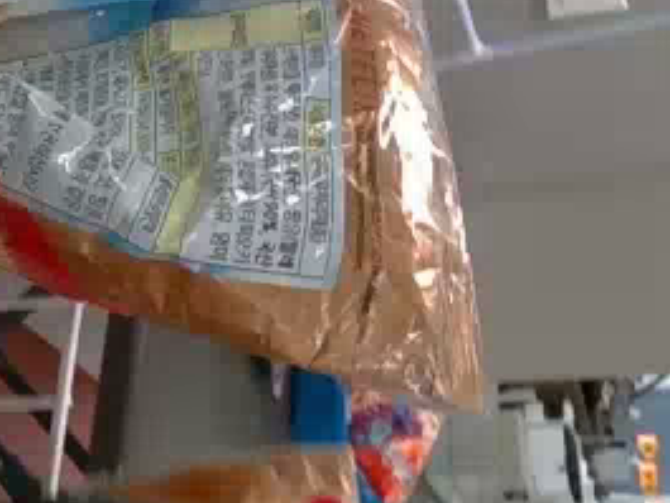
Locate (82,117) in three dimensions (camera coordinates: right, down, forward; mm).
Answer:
(-39, -20, 148)

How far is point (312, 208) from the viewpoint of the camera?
5.79 inches

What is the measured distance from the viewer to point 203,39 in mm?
150

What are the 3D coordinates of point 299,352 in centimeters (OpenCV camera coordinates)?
(-0.5, 1.4, 14.6)

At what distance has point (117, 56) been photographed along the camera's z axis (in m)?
0.151

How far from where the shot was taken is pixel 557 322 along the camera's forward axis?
5.759 feet

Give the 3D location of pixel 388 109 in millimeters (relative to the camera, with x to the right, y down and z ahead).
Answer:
(8, -22, 154)

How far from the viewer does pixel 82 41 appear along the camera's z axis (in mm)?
152

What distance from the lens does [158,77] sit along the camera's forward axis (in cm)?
14.9

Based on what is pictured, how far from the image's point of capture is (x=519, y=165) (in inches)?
58.81

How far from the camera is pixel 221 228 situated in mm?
144

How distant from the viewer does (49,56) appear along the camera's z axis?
0.153m

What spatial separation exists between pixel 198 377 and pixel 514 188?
66.8 cm
